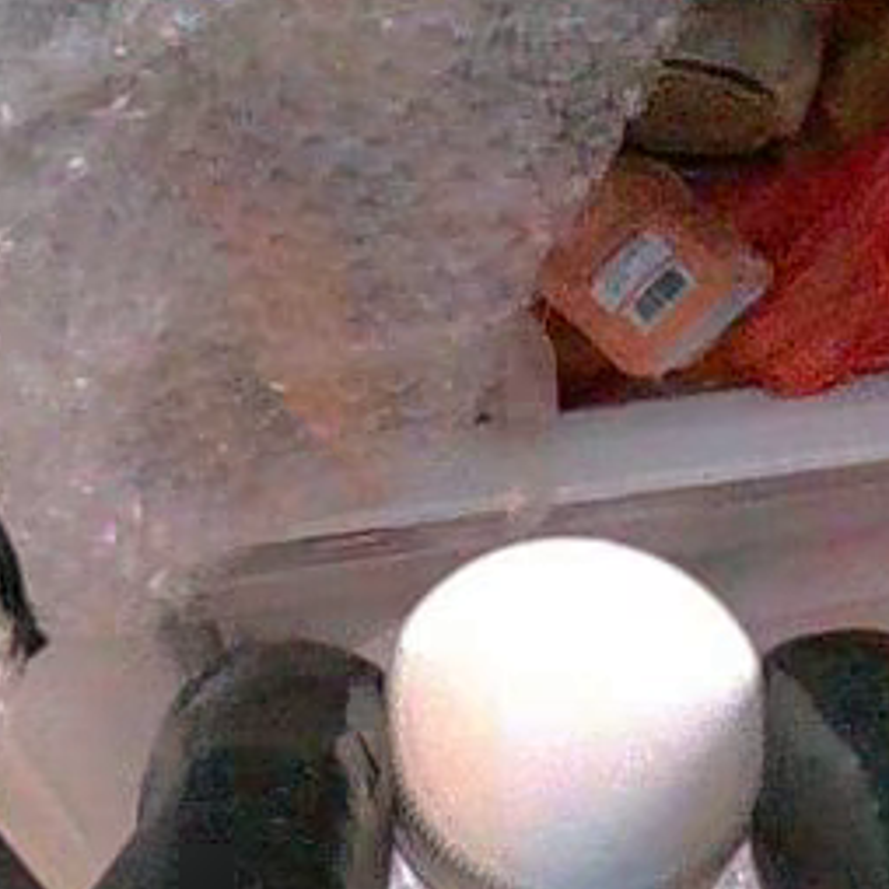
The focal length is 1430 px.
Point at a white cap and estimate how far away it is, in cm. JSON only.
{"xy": [572, 680], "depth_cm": 9.4}
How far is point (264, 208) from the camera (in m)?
0.237
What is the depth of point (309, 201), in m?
0.240
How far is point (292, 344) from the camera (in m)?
0.288
